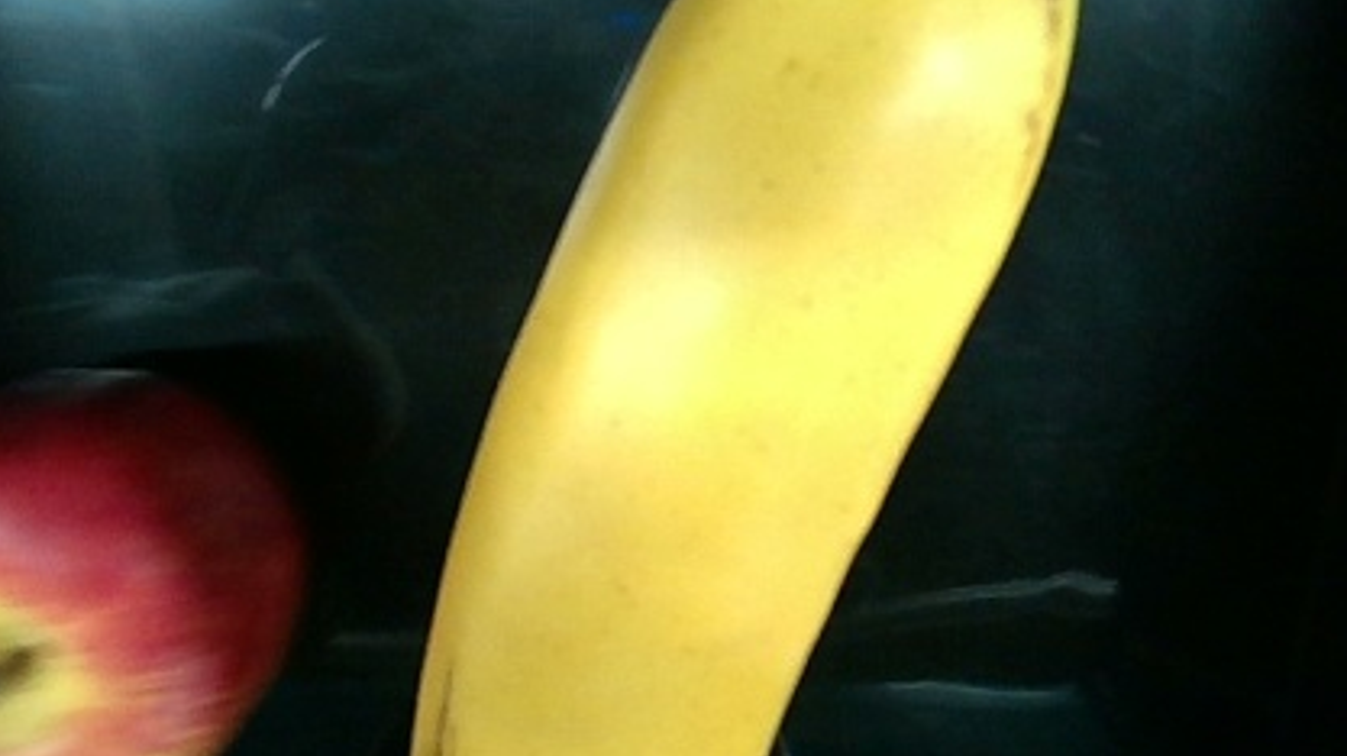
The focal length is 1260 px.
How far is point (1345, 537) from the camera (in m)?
0.242
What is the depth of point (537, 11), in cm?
21.8
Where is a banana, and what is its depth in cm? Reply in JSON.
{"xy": [815, 169], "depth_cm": 10.6}
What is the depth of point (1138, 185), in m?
0.227
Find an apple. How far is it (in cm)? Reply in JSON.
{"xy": [46, 589], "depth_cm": 17.9}
